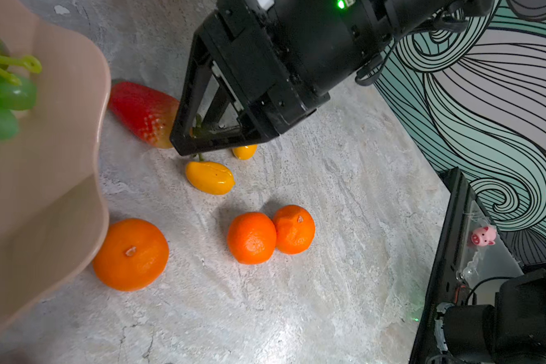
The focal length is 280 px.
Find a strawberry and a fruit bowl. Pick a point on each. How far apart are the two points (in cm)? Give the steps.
Strawberry: at (145, 109), depth ≈ 20.2 cm
Fruit bowl: at (13, 206), depth ≈ 14.6 cm
Gap in the image plane ≈ 7.6 cm
Depth gap = 20.2 - 14.6 = 5.6 cm
Total distance = sqrt(gap in the image plane^2 + depth gap^2) = sqrt(7.6^2 + 5.6^2) = 9.4 cm
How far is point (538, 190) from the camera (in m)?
0.52
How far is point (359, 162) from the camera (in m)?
0.38
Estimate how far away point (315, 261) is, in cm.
29.0
